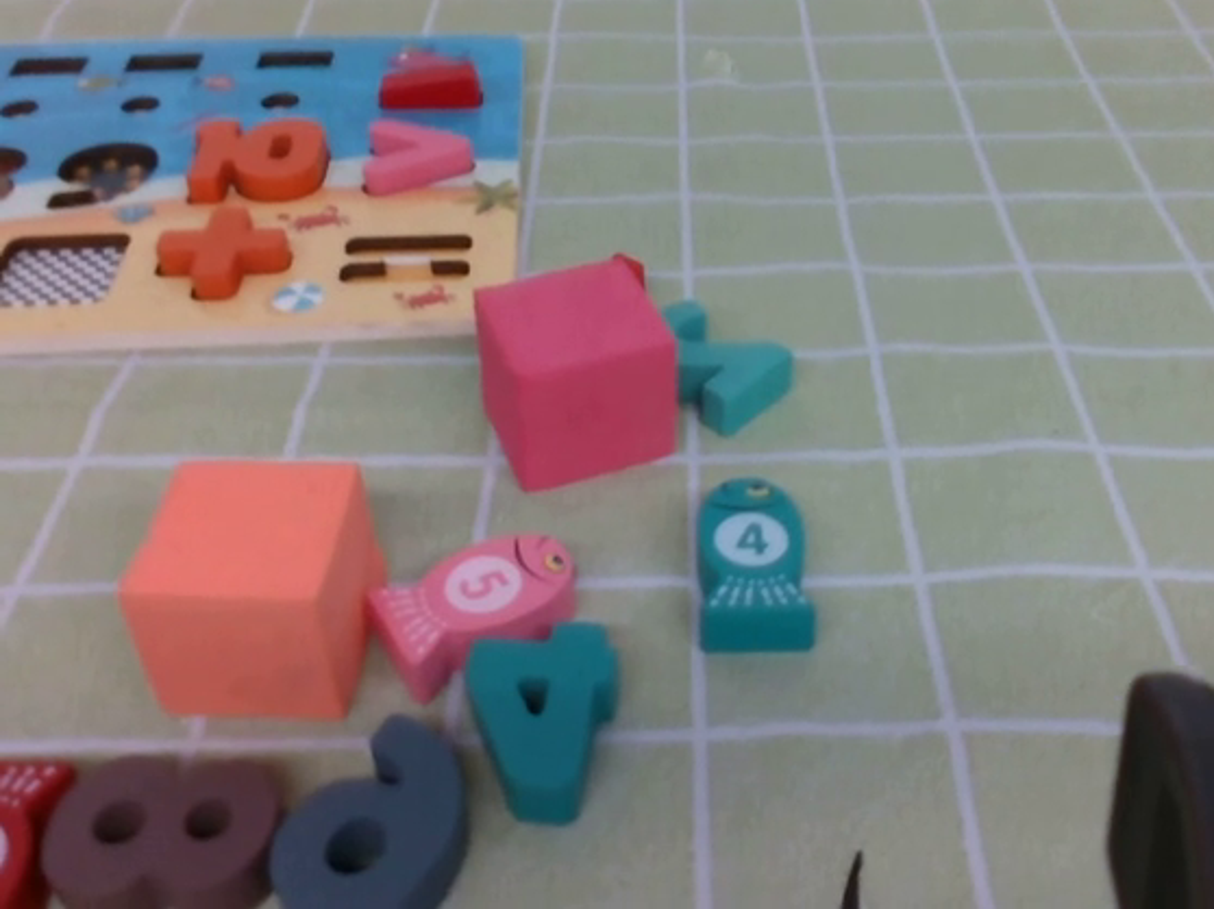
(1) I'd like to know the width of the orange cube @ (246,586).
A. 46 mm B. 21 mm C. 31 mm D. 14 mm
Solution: A
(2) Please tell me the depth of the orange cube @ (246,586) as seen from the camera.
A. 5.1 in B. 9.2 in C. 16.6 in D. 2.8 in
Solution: B
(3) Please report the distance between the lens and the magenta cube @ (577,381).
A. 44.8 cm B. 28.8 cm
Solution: B
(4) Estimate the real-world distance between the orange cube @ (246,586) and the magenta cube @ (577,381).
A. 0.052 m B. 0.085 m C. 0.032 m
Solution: B
